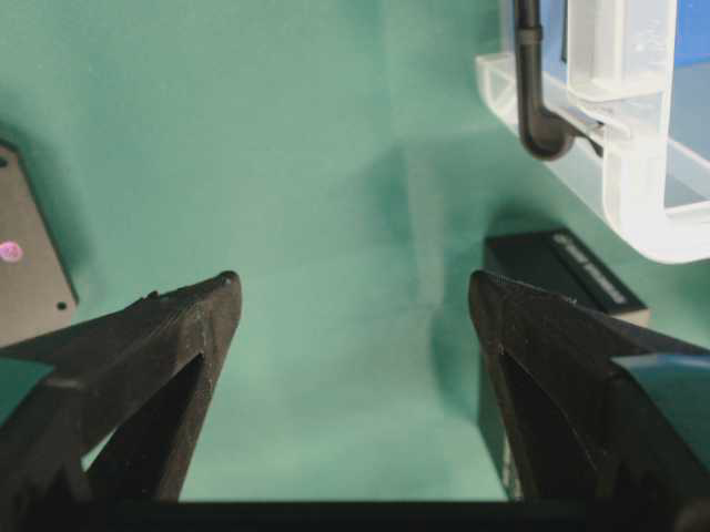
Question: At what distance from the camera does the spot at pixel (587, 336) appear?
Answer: ~113 mm

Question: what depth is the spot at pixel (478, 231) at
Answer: ~396 mm

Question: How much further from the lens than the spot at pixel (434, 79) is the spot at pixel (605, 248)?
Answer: ~58 mm

